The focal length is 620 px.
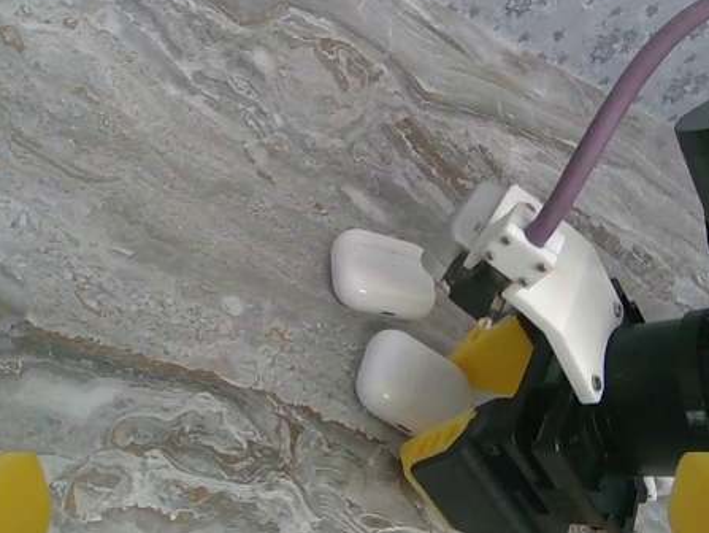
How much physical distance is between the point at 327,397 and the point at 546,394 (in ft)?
0.338

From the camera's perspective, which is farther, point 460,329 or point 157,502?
point 460,329

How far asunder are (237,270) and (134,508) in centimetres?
11.4

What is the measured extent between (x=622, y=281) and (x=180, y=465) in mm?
369

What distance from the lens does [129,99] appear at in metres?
0.306

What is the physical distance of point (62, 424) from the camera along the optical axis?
222mm

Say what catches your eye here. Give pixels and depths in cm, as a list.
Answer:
- table [73, 191]: 26.7 cm

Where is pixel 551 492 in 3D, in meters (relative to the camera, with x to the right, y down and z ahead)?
(0.069, 0.080, 0.222)

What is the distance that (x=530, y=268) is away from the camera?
20.0 cm

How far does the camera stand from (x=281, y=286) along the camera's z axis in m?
0.303

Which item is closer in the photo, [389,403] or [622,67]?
[389,403]

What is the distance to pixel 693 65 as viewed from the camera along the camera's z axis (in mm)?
655

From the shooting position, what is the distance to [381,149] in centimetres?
39.6

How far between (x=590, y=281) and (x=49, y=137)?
0.235 m

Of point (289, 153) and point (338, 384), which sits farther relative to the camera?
point (289, 153)

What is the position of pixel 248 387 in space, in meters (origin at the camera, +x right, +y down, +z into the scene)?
(-0.046, 0.052, 0.268)

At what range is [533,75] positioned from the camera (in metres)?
0.569

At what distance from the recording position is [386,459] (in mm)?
290
